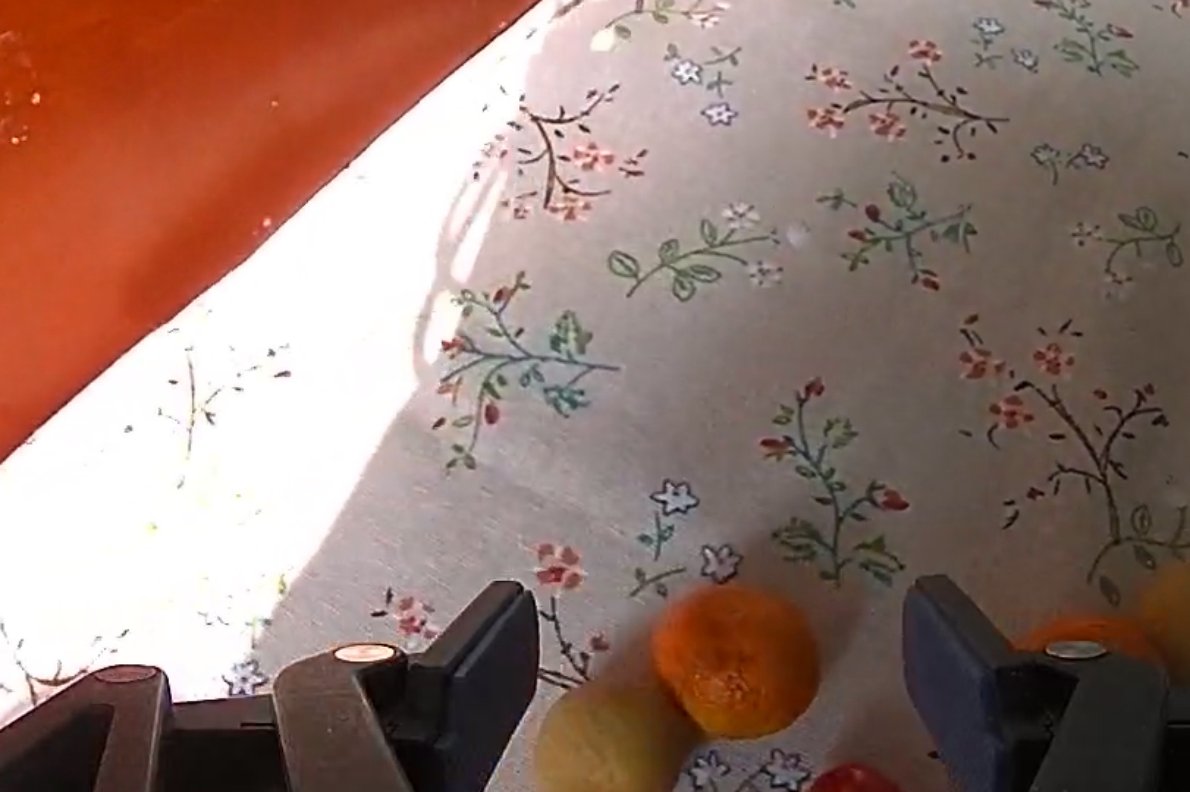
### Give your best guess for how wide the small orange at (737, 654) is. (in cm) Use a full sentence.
The real width of the small orange at (737, 654) is roughly 3.1 centimeters.

